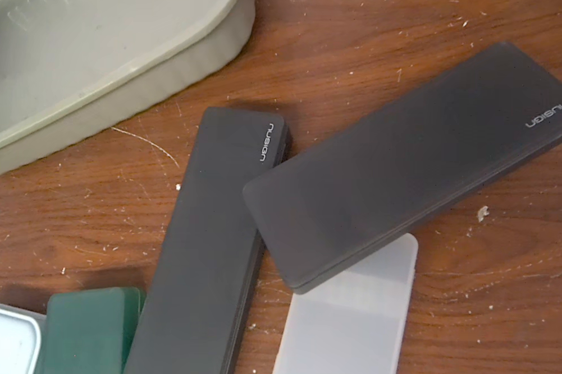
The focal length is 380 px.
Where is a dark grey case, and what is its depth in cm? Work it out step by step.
Location: (496, 111)
Edges: (265, 243), (553, 76)
Span in the image = sqrt((553 - 265)^2 + (243 - 76)^2) = 333 px
Physical span: about 18.9 cm
Distance from the camera = focal length * physical span / span in the image = 380 * 18.9 / 333 = 21.6 cm
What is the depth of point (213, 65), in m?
0.309
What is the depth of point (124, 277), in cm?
30.4
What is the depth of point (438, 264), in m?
0.242
